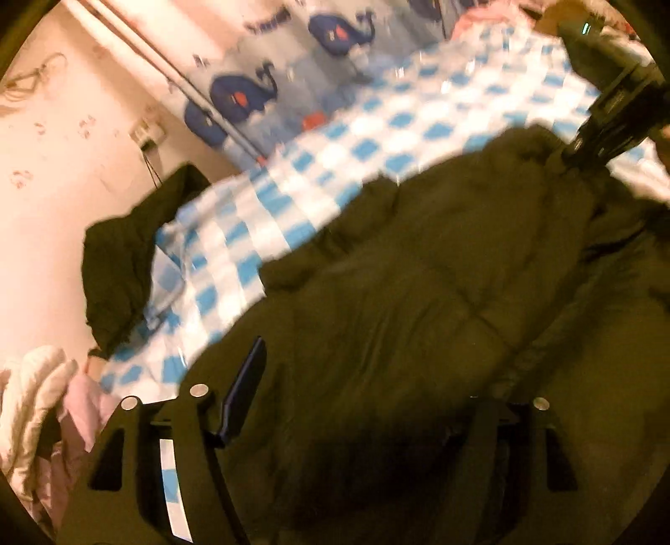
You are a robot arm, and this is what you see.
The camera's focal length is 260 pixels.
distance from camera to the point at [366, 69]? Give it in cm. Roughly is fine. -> 67 cm
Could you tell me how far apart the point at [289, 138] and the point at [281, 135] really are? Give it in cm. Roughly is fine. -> 3 cm
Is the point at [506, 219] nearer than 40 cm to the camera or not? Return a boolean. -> true
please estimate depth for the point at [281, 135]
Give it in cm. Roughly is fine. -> 85 cm
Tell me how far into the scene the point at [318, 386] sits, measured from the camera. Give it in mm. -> 204 mm
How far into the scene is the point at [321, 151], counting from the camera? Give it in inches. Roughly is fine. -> 23 in
